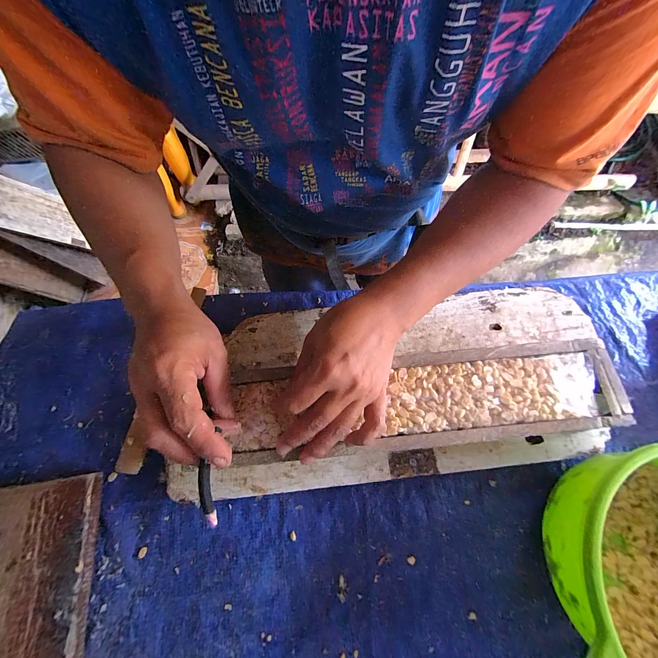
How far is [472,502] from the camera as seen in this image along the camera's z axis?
29.4cm

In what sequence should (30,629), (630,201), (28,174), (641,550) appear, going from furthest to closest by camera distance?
1. (630,201)
2. (28,174)
3. (641,550)
4. (30,629)

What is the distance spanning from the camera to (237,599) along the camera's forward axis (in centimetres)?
26.6

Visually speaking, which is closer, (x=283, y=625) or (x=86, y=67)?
(x=86, y=67)

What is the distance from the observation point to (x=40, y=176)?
1.156 m

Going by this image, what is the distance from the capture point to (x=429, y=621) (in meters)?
0.261

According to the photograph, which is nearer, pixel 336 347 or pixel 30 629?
pixel 336 347

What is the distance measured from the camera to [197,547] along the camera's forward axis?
0.279m

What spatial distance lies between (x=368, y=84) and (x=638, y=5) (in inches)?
5.79

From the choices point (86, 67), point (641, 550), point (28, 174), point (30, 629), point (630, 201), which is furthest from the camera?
point (630, 201)

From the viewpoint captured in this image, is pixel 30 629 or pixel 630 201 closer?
pixel 30 629

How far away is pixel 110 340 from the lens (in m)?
0.346

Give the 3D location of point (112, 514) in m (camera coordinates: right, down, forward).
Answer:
(-0.225, 0.192, 0.288)

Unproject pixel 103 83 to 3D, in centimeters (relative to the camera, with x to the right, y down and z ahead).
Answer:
(-17.4, -18.9, 21.5)

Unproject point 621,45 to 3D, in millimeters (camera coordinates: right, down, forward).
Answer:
(175, -170, 166)

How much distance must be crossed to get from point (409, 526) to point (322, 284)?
54.9 cm

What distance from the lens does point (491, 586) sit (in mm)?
269

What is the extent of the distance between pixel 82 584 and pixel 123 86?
1.434 feet

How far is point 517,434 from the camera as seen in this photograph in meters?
0.262

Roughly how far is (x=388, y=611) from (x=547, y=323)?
351mm

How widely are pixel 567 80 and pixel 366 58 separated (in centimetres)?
13.9

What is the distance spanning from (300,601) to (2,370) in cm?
41.9

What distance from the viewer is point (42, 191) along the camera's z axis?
3.374 ft
